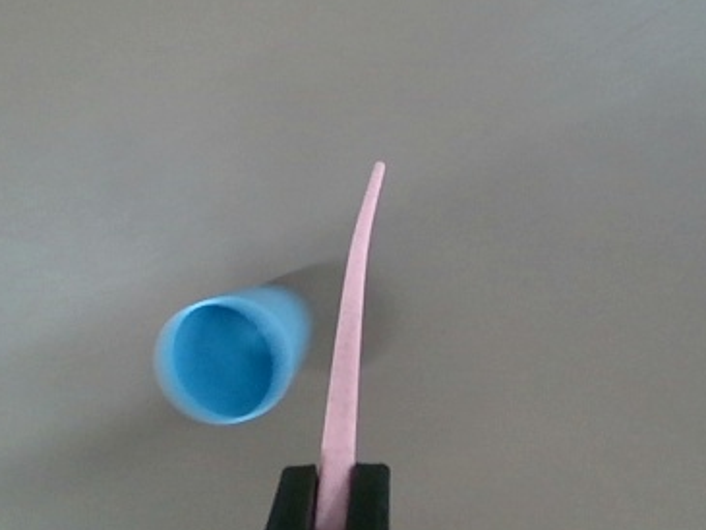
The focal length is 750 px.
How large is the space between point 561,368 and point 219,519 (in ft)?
0.945

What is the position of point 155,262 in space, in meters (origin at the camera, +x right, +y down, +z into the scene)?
(-0.148, -0.003, 0.570)

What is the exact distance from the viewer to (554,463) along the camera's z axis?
540 mm

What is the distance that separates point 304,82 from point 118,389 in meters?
0.277

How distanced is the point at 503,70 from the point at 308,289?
208 mm

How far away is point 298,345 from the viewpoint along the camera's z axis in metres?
0.513

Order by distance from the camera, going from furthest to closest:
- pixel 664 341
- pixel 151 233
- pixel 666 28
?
pixel 151 233 → pixel 664 341 → pixel 666 28

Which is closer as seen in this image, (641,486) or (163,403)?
(641,486)

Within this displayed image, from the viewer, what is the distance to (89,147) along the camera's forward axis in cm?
56.6

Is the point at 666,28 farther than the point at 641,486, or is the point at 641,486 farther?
the point at 641,486

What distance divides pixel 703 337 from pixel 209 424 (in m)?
0.365

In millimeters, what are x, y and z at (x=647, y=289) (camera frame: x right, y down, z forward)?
(203, 17, 508)

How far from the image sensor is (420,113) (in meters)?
0.518

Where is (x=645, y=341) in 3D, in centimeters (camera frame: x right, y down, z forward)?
(20.3, 5.3, 51.4)

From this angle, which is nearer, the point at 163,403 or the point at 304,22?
the point at 304,22

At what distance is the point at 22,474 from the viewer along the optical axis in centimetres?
61.8

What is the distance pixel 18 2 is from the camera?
558mm

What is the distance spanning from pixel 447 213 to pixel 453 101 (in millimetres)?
78

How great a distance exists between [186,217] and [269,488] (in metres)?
0.216

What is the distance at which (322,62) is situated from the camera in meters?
0.526

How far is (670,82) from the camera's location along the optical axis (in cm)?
48.5

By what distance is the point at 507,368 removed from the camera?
535 mm

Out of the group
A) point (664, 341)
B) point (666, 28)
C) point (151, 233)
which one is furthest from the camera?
point (151, 233)
